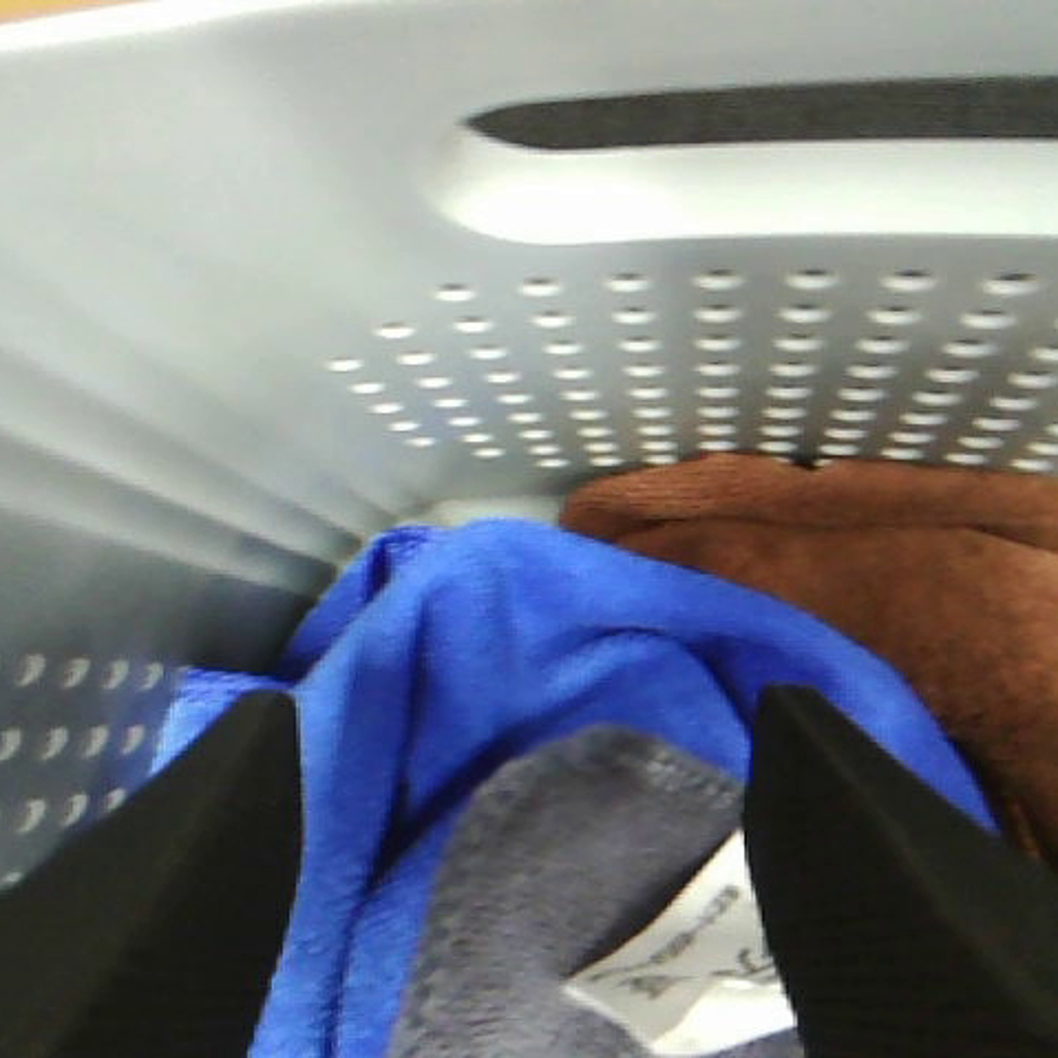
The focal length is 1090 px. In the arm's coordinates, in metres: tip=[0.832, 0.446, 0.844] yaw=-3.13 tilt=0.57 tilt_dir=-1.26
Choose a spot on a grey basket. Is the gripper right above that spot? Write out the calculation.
Grey basket: at (151, 290)
Going straight down, the gripper lands at: (553, 752)
Gap right in the picture ≈ -0.039 m
Gap up in the picture ≈ 0.051 m
Picture right, in the arm's axes = (cos(yaw), sin(yaw)) = (cos(-3.13), sin(-3.13)) = (-1.000, -0.012)
Picture up, in the arm's axes = (-sin(yaw), cos(yaw)) = (0.012, -1.000)
Move = gap right * picture right + gap up * picture up = -0.039 * (-1.000, -0.012) + 0.051 * (0.012, -1.000) = (0.040, -0.051) m
New position = tip + move = (0.832, 0.446) + (0.040, -0.051) = (0.872, 0.395) m
Length of the move = sqrt(0.040^2 + (-0.051)^2) = 0.065 m
Lined up (within 0.02 m)? 0.065 >= 0.02, so no
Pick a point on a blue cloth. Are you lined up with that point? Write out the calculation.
Blue cloth: at (482, 641)
Going straight down, the gripper lands at: (553, 752)
Gap right in the picture ≈ -0.011 m
Gap up in the picture ≈ 0.015 m
Picture right, in the arm's axes = (cos(yaw), sin(yaw)) = (cos(-3.13), sin(-3.13)) = (-1.000, -0.012)
Picture up, in the arm's axes = (-sin(yaw), cos(yaw)) = (0.012, -1.000)
Move = gap right * picture right + gap up * picture up = -0.011 * (-1.000, -0.012) + 0.015 * (0.012, -1.000) = (0.011, -0.015) m
New position = tip + move = (0.832, 0.446) + (0.011, -0.015) = (0.843, 0.431) m
Length of the move = sqrt(0.011^2 + (-0.015)^2) = 0.019 m
Lined up (within 0.02 m)? 0.019 < 0.02, so yes
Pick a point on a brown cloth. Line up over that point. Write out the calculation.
Brown cloth: at (966, 621)
Going straight down, the gripper lands at: (553, 752)
Gap right in the picture ≈ 0.062 m
Gap up in the picture ≈ 0.019 m
Picture right, in the arm's axes = (cos(yaw), sin(yaw)) = (cos(-3.13), sin(-3.13)) = (-1.000, -0.012)
Picture up, in the arm's axes = (-sin(yaw), cos(yaw)) = (0.012, -1.000)
Move = gap right * picture right + gap up * picture up = 0.062 * (-1.000, -0.012) + 0.019 * (0.012, -1.000) = (-0.062, -0.020) m
New position = tip + move = (0.832, 0.446) + (-0.062, -0.020) = (0.770, 0.426) m
Length of the move = sqrt((-0.062)^2 + (-0.020)^2) = 0.065 m
Lined up before moving (within 0.02 m)? 0.065 >= 0.02, so no
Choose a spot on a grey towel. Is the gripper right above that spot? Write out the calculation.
Grey towel: at (524, 895)
Going straight down, the gripper lands at: (553, 752)
Gap right in the picture ≈ -0.003 m
Gap up in the picture ≈ -0.018 m
Picture right, in the arm's axes = (cos(yaw), sin(yaw)) = (cos(-3.13), sin(-3.13)) = (-1.000, -0.012)
Picture up, in the arm's axes = (-sin(yaw), cos(yaw)) = (0.012, -1.000)
Move = gap right * picture right + gap up * picture up = -0.003 * (-1.000, -0.012) + (-0.018) * (0.012, -1.000) = (0.003, 0.018) m
New position = tip + move = (0.832, 0.446) + (0.003, 0.018) = (0.835, 0.464) m
Length of the move = sqrt(0.003^2 + 0.018^2) = 0.018 m
Lined up (within 0.02 m)? 0.018 < 0.02, so yes
